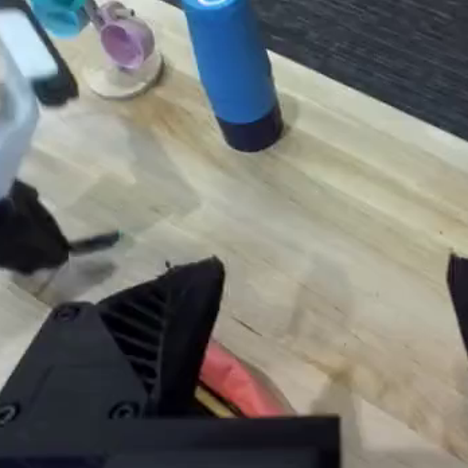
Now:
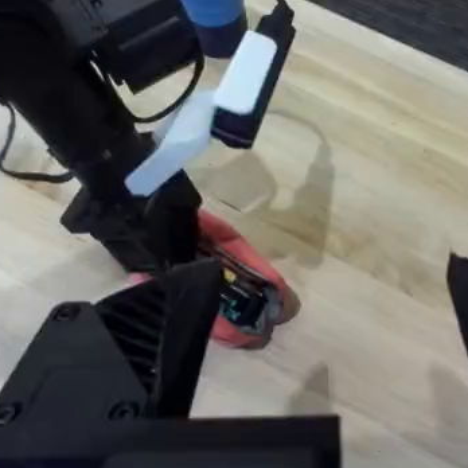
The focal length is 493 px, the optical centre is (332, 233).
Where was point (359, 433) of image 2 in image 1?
out of view
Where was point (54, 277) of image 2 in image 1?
hidden
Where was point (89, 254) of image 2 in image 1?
hidden
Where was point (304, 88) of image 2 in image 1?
[337, 186]
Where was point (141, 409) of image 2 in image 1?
on the gripper
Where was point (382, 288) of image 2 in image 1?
[421, 443]
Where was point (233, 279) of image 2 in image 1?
hidden
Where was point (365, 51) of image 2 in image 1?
[411, 145]
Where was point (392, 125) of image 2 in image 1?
[439, 234]
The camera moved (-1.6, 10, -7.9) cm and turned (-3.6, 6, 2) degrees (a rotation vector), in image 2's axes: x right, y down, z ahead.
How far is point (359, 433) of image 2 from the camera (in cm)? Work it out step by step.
In image 1: out of view, so can't triangulate
Depth ≈ 49.4 cm
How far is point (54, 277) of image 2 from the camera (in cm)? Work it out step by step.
In image 1: hidden, so can't triangulate
Depth ≈ 53.5 cm
